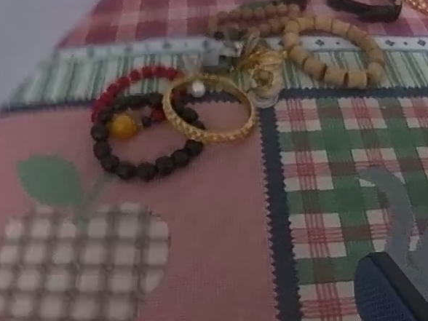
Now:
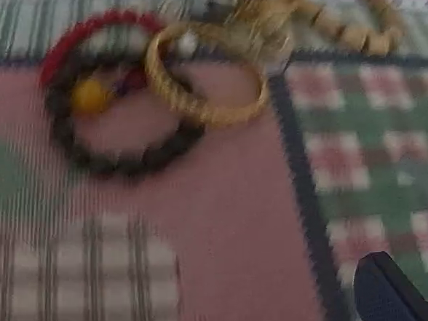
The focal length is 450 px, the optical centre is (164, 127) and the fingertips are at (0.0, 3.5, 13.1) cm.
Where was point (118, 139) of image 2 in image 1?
[140, 154]
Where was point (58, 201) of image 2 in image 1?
[94, 194]
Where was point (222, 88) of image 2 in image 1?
[219, 119]
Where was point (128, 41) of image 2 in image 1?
[157, 87]
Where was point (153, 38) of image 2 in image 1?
[171, 84]
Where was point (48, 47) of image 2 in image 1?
[100, 93]
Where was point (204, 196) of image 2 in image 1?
[196, 193]
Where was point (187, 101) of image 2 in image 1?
[186, 129]
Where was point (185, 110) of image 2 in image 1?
[186, 135]
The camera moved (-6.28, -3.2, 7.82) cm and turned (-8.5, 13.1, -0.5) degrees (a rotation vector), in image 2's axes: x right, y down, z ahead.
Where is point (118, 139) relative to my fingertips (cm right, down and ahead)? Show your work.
Match in image 1: (140, 154)
Lens distortion: small
With the camera's turn undone = (140, 154) rotated by (8.5, -13.1, 0.5) degrees = (33, 86)
Parallax in x = 33 − 118 = -85 px
Pixels from centre = 33 − 164 = -131 px
Depth = (focal length × move right − pixels from centre × move ahead) ÷ parallax = (450 × (-6.28) − (-131) × 7.82) ÷ (-85) = (-2826 − (-1024.42)) ÷ (-85) = -1801.58 ÷ (-85) = 21.2 cm
Right of the camera = (x − centre x) × depth ÷ focal length = (118 − 164) × 21.2 ÷ 450 = -2.2 cm
Down from the camera = (y − centre y) × depth ÷ focal length = (139 − 127) × 21.2 ÷ 450 = 0.6 cm
From the fingertips = (right, down, depth) − fingertips = (-2.2, 0.6, 21.2) − (0.0, 3.5, 13.1) = (-2.2, -2.9, 8.1) cm
Would closing now pinch that exact spot? no
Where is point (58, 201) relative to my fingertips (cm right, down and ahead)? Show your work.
Match in image 1: (94, 194)
Lens distortion: small
With the camera's turn undone = (94, 194) rotated by (8.5, -13.1, 0.5) degrees = (-16, 127)
Parallax in x = -16 − 58 = -74 px
Pixels from centre = -16 − 164 = -180 px
Depth = (focal length × move right − pixels from centre × move ahead) ÷ parallax = (450 × (-6.28) − (-180) × 7.82) ÷ (-74) = (-2826 − (-1407.6)) ÷ (-74) = -1418.4 ÷ (-74) = 19.2 cm
Right of the camera = (x − centre x) × depth ÷ focal length = (58 − 164) × 19.2 ÷ 450 = -4.5 cm
Down from the camera = (y − centre y) × depth ÷ focal length = (201 − 127) × 19.2 ÷ 450 = 3.2 cm
From the fingertips = (right, down, depth) − fingertips = (-4.5, 3.2, 19.2) − (0.0, 3.5, 13.1) = (-4.5, -0.3, 6.1) cm
Would closing now pinch that exact spot? no
